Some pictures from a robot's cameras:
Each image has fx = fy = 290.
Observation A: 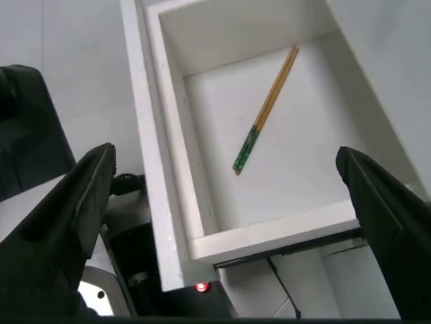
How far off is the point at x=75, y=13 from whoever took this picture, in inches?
42.6
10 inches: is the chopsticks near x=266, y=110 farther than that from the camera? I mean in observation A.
yes
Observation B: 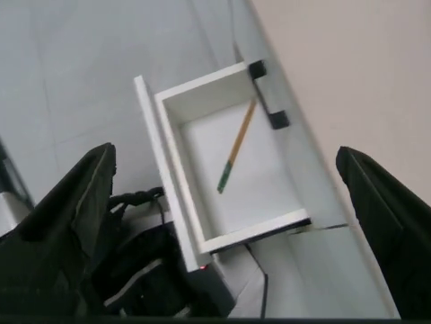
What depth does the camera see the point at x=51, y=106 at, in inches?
45.7
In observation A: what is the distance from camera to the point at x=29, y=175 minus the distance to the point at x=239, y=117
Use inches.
-5.2
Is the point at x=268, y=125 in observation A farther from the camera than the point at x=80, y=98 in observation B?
no
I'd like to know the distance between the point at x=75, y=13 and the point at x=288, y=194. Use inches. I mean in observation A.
43.6
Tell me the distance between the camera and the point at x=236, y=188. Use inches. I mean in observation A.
17.0
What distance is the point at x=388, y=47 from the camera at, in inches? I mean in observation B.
10.7
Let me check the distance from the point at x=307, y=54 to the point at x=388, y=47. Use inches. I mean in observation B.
2.9
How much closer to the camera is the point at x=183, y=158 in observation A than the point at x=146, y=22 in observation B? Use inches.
32.8
